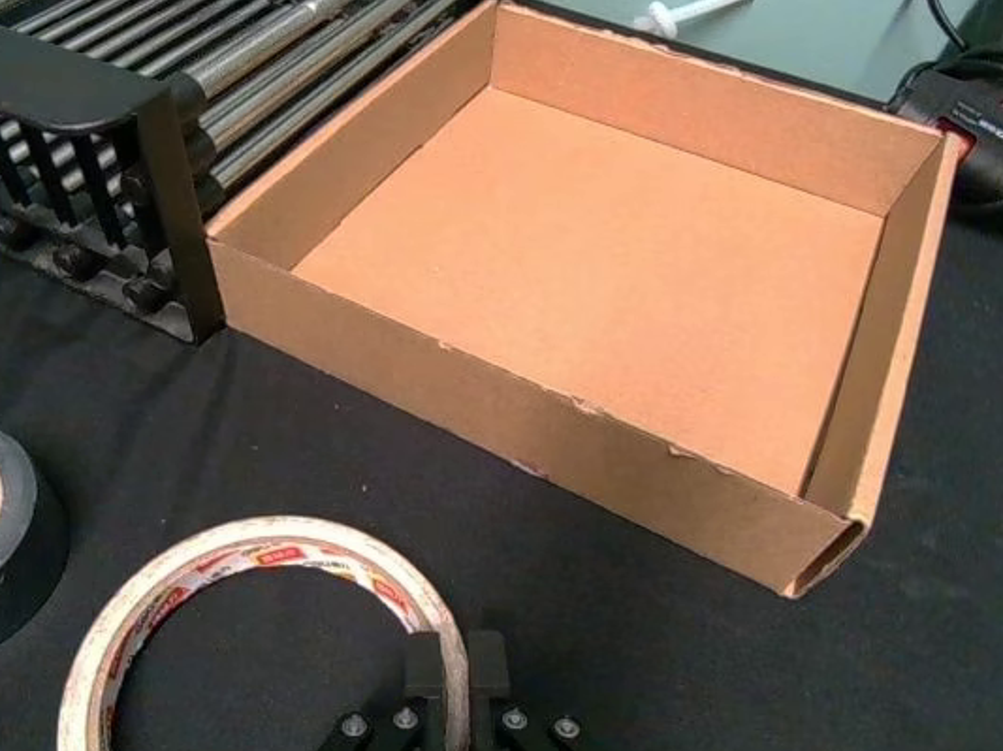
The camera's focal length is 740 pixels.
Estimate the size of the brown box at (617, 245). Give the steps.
True span ≈ 20.2 cm
Edges: (342, 111), (904, 385)
Span in the image = √((904 - 342)² + (385 - 111)²) = 625 px
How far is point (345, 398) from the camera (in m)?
0.238
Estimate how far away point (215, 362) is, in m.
0.245
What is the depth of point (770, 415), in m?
0.240
